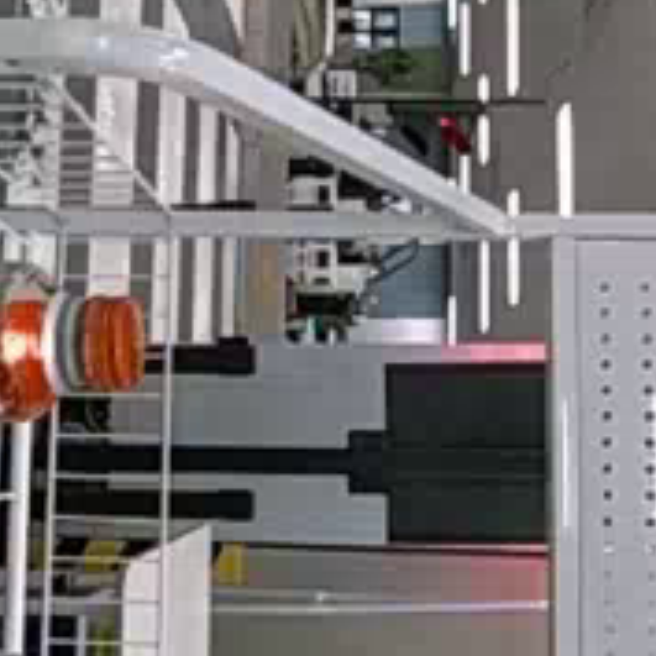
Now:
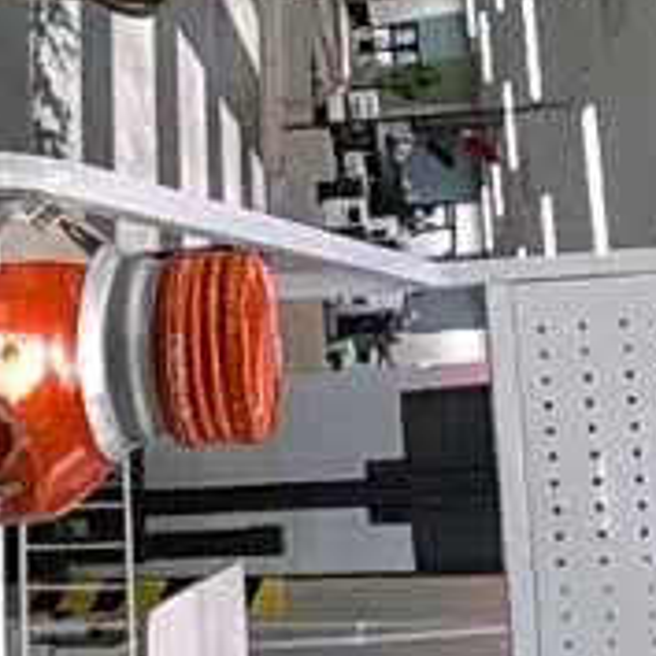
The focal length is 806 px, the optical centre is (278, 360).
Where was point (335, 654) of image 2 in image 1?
[292, 622]
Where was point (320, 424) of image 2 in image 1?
[292, 394]
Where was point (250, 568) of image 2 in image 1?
[216, 532]
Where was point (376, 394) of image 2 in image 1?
[359, 365]
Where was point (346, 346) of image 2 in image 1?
[305, 325]
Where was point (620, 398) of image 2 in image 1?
out of view
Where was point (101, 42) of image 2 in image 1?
out of view
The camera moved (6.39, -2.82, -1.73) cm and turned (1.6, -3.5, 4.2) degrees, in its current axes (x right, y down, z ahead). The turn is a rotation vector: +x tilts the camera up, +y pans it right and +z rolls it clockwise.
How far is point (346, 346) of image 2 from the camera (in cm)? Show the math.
Same point in image 1: (305, 325)
Lens distortion: small
With the camera's turn undone = (305, 325) rotated by (-1.6, 3.5, -4.2) degrees = (353, 344)
Shift in x = 353 − 346 = 7 px, too small to triangulate
Depth by eye ≈ 873.2 cm
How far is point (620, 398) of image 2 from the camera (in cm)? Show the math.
Same point in image 1: out of view, so can't triangulate
Depth by eye ≈ 49.1 cm
